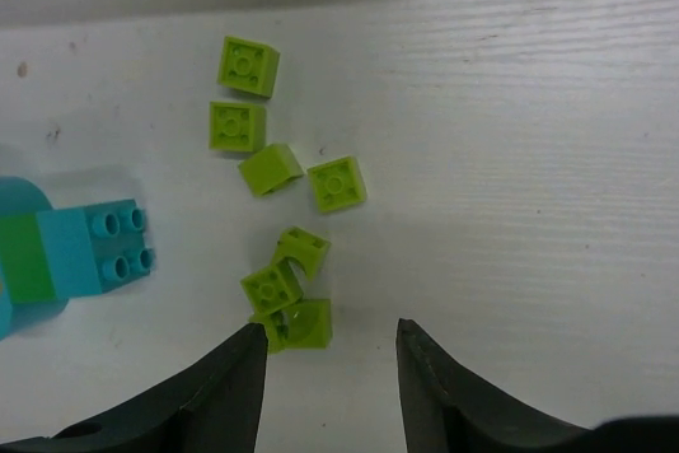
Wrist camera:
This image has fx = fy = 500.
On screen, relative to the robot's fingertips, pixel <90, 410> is lower.
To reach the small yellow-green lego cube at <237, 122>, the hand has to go left.
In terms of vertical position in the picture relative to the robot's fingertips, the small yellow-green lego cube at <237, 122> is further up.
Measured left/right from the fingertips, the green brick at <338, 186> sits 0.2 cm to the right.
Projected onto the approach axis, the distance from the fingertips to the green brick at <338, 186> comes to 5.2 cm.
